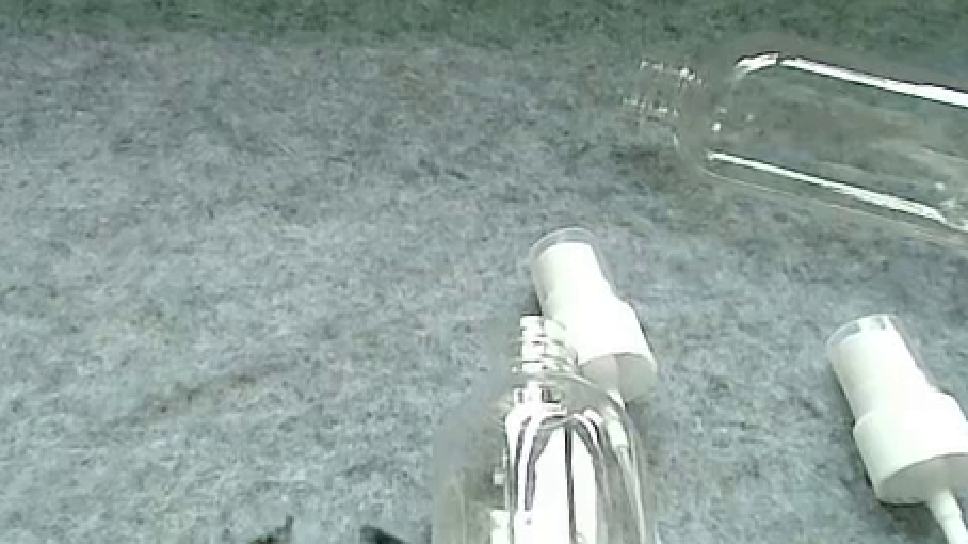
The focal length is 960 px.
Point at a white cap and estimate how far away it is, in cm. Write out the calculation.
Pixel: (576, 295)
Edges: (565, 330), (621, 300)
Apparent span = sqrt((621 - 565)^2 + (330 - 300)^2) = 64 px
Physical span ≈ 1.7 cm
Distance = focal length * physical span / apparent span = 960 * 1.7 / 64 = 25.5 cm
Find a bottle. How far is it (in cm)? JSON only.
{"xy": [789, 118], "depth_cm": 33.1}
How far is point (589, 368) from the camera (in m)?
0.24
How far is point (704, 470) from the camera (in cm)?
23.6
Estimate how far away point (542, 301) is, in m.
0.26
